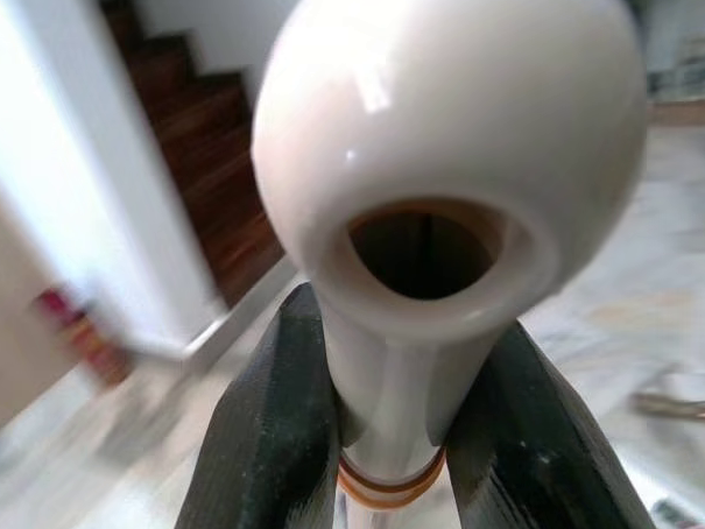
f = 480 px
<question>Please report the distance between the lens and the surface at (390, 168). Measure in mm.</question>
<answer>About 52 mm</answer>
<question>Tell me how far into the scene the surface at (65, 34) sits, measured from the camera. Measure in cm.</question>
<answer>About 85.7 cm</answer>
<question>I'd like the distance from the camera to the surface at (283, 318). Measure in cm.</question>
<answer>About 7.6 cm</answer>
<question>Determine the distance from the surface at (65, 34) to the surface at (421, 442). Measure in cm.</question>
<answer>About 104.7 cm</answer>
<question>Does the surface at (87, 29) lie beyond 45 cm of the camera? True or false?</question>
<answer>True</answer>
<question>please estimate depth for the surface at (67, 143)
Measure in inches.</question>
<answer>About 36.0 in</answer>
